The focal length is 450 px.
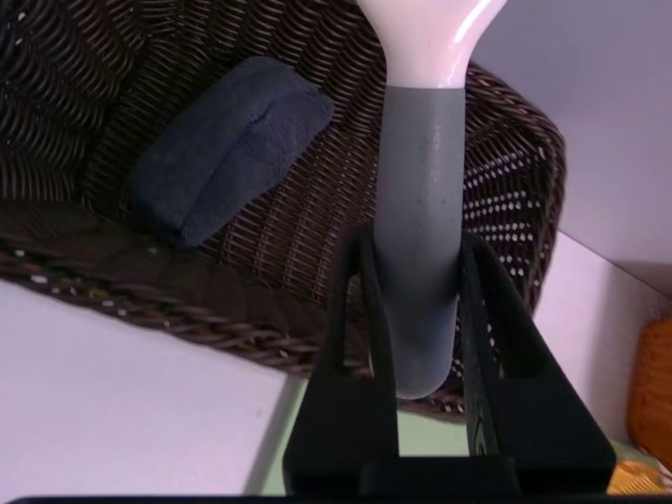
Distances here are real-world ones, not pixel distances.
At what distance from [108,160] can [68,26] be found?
7.6cm

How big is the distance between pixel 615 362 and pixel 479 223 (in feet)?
0.791

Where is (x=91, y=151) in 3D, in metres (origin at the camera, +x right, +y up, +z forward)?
(-0.139, 0.058, 0.272)

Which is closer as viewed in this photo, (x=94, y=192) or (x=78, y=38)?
(x=78, y=38)

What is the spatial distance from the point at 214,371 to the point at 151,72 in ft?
0.624

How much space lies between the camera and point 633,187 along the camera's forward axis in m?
0.311

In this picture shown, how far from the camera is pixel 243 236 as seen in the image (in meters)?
0.297

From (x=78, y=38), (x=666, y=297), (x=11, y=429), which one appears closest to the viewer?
(x=78, y=38)

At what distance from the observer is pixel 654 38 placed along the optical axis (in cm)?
20.4

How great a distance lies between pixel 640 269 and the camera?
42.3cm

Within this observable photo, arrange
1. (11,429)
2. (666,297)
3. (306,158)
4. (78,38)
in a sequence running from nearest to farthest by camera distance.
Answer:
(78,38) → (11,429) → (306,158) → (666,297)

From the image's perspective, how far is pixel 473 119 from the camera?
285mm

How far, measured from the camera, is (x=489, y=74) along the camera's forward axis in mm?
264

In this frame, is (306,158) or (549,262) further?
(306,158)

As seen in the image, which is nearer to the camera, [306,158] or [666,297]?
[306,158]

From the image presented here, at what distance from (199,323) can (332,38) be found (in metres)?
0.177

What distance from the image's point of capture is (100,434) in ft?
0.876

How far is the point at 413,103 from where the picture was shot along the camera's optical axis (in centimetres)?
9.8

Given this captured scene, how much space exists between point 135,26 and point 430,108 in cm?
24.3

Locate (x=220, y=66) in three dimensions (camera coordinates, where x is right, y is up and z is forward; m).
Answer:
(-0.075, 0.122, 0.305)

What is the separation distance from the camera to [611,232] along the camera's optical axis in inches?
14.92

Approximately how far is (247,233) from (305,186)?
5.3cm

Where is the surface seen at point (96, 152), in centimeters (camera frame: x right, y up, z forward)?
(-13.7, 5.7, 27.3)
